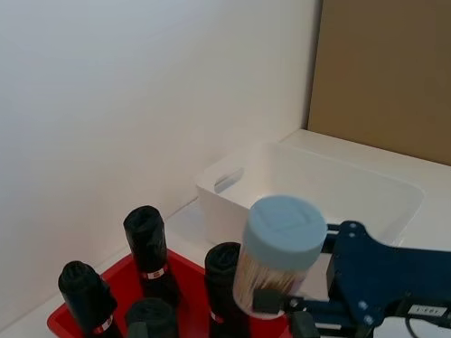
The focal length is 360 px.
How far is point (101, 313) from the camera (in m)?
0.367
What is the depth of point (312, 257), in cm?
21.5
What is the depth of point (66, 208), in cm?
50.4
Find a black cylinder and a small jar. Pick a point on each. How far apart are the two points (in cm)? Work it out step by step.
Black cylinder: pixel (90, 303), depth ≈ 35.2 cm
Small jar: pixel (286, 230), depth ≈ 21.6 cm
Difference in the image plane ≈ 18.1 cm
Depth difference = 35.2 − 21.6 = 13.6 cm
Distance = √(difference in the image plane² + depth difference²) = √(18.1² + 13.6²) = 22.6 cm
